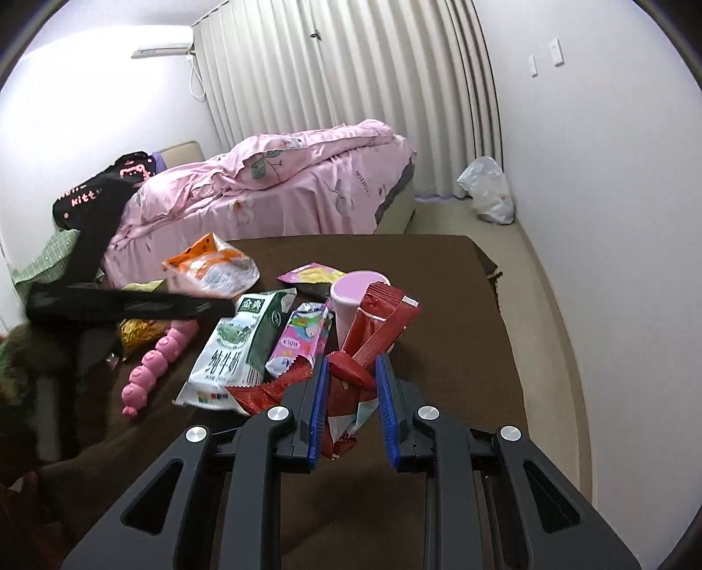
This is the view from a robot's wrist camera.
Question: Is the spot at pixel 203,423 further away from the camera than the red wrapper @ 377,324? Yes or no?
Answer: Yes

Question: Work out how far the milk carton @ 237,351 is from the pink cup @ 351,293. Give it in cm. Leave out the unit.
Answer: 11.3

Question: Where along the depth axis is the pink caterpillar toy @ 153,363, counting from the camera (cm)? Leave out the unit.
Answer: 22.5

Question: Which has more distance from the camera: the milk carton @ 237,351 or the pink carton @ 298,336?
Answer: pink carton

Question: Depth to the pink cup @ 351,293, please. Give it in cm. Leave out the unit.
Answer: 21.3

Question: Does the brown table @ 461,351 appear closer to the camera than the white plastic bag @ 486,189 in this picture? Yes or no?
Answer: Yes

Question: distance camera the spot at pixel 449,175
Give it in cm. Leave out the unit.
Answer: 193.8

